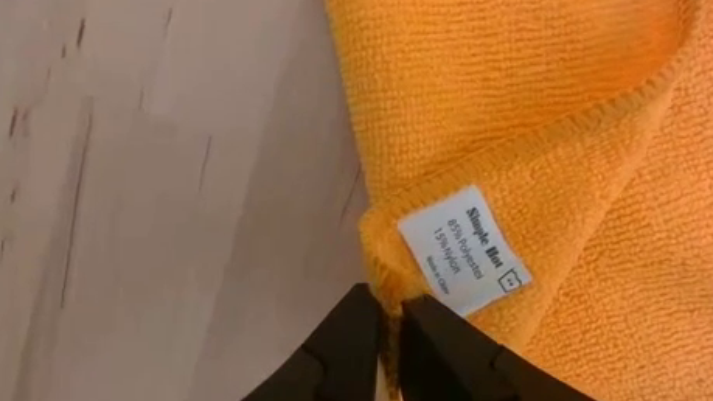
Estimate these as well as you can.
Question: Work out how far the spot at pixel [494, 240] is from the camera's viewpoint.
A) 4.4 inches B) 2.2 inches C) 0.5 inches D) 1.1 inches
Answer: A

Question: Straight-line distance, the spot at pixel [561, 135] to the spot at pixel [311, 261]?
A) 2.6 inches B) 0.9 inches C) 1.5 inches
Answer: A

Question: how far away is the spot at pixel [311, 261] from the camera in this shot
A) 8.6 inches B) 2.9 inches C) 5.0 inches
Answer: C

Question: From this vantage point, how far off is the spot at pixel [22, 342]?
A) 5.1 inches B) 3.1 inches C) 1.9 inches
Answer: A

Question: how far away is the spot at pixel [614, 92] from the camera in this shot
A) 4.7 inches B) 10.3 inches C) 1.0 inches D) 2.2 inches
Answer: A

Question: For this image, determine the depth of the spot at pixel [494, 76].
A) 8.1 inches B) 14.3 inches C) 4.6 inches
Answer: C

